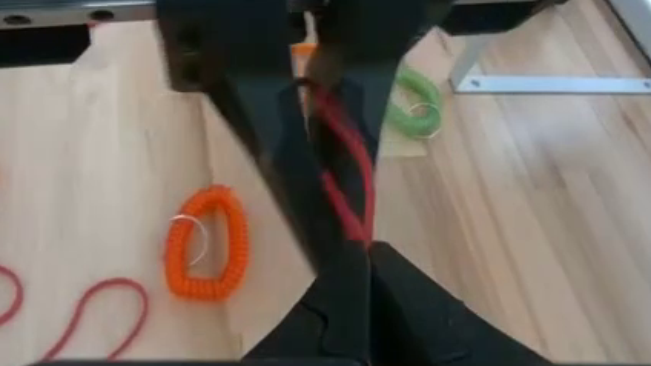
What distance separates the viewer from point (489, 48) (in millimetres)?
387

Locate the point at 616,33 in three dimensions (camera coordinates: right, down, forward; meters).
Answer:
(0.263, -0.135, 0.445)

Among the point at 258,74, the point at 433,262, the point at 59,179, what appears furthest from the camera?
the point at 433,262

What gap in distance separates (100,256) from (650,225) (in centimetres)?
33.9

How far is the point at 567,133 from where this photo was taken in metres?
0.359

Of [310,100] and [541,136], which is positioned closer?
[310,100]

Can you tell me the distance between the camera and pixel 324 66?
0.142m

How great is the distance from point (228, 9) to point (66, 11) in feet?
0.141

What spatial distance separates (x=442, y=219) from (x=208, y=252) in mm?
136

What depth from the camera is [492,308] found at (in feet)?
0.888

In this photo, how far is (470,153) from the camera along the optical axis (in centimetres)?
32.5

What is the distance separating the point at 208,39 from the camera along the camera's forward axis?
0.384 ft

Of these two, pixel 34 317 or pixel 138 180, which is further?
pixel 138 180

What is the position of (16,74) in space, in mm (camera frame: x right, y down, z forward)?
(-170, -60, 271)

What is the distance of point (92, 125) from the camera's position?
0.267 m

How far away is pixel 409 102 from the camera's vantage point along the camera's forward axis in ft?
1.091

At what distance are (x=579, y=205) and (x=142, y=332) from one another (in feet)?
0.900

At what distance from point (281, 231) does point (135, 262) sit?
0.240 feet

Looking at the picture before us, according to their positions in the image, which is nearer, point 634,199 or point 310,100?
point 310,100

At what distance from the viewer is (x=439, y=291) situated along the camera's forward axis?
8.0cm

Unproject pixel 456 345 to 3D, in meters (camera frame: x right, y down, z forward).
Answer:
(0.017, 0.020, 0.063)

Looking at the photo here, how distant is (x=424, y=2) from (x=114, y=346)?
0.614 ft

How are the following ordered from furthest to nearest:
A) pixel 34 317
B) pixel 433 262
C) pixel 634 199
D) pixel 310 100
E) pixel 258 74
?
pixel 634 199 → pixel 433 262 → pixel 34 317 → pixel 310 100 → pixel 258 74
